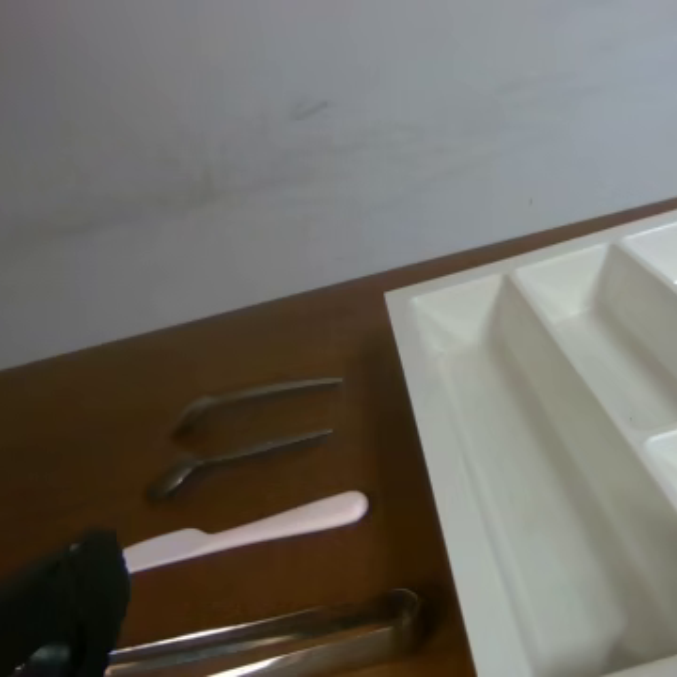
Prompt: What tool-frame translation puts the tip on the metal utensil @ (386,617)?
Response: 0.015 meters left; 0.163 meters down; 0.122 meters forward

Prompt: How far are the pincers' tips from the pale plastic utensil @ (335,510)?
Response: 0.259 meters

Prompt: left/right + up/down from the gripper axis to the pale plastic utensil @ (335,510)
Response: 0.047 meters left; 0.165 meters down

